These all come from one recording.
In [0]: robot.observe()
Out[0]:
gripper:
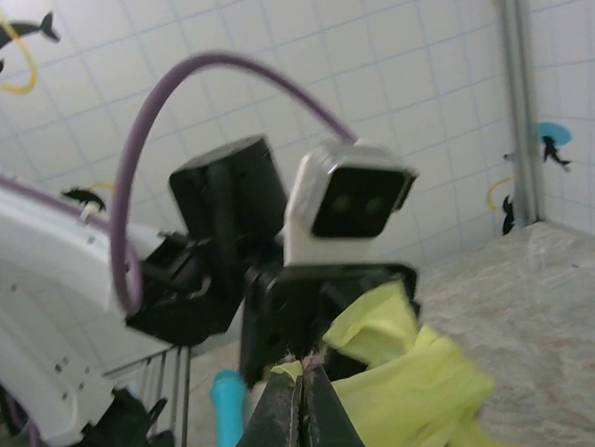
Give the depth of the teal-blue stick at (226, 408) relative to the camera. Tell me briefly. Roughly 20.6 in from the viewpoint.
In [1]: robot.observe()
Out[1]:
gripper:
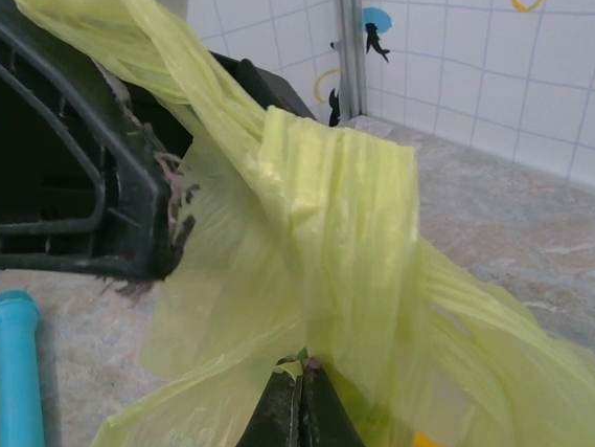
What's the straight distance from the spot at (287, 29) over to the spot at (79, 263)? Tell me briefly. Approximately 28.6 in.
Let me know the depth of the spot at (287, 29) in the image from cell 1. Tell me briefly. The depth is 27.8 in.
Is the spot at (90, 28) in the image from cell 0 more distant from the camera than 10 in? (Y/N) Y
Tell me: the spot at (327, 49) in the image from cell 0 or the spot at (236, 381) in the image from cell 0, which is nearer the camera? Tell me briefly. That's the spot at (236, 381) in the image from cell 0.
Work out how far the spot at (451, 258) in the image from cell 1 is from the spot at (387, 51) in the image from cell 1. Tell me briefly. Looks like 17.5 in.
